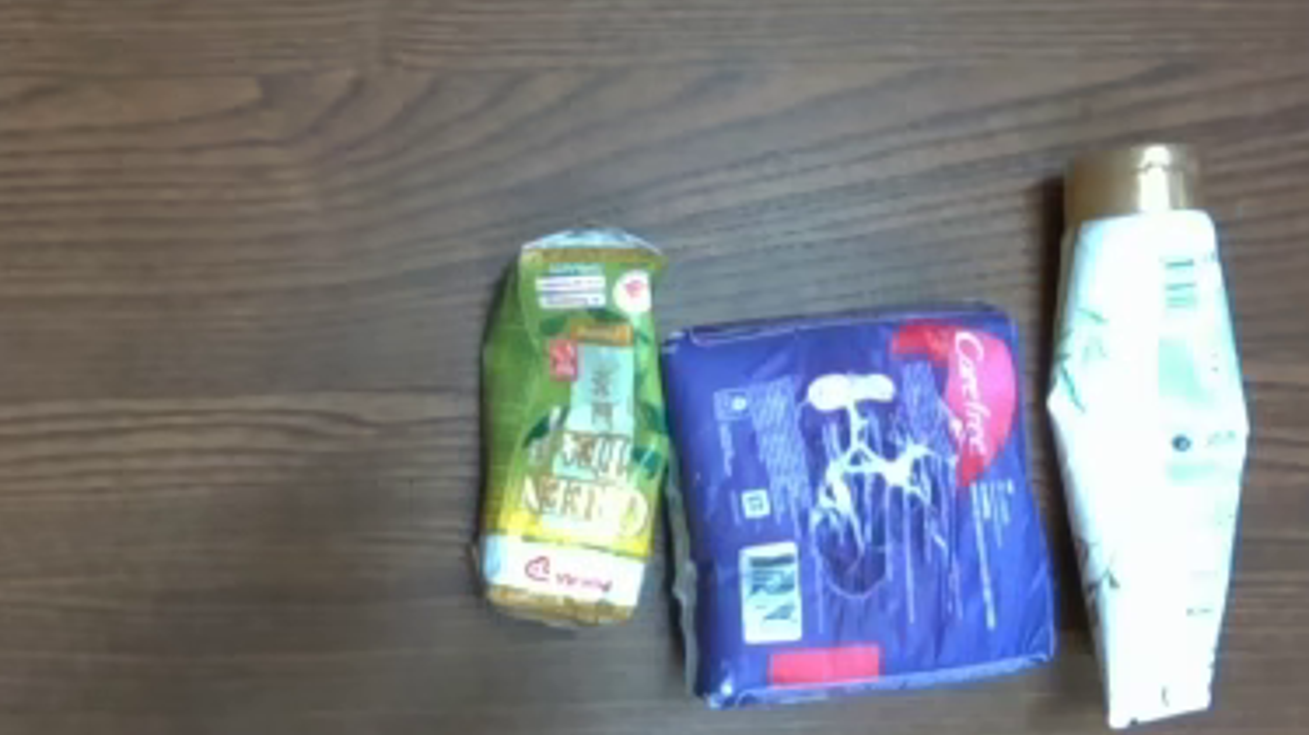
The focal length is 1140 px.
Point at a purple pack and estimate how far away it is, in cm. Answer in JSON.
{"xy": [862, 586], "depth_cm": 37.6}
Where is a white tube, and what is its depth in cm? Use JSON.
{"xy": [1149, 397], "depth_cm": 41.2}
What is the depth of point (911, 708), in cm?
43.6
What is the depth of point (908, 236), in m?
0.445
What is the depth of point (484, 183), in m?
0.437
